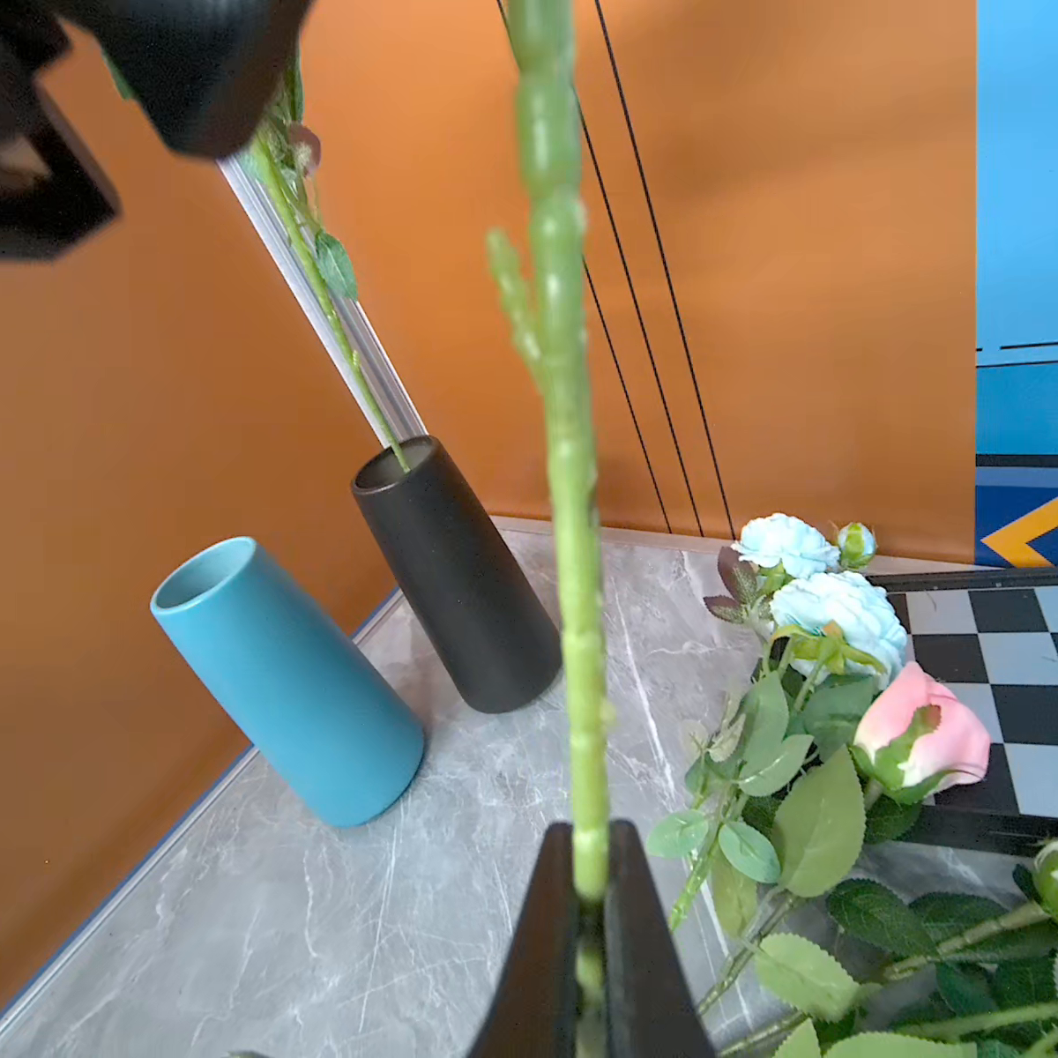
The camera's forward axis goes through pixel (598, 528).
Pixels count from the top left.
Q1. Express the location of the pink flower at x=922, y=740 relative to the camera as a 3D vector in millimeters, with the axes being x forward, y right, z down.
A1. [282, 159, 99]

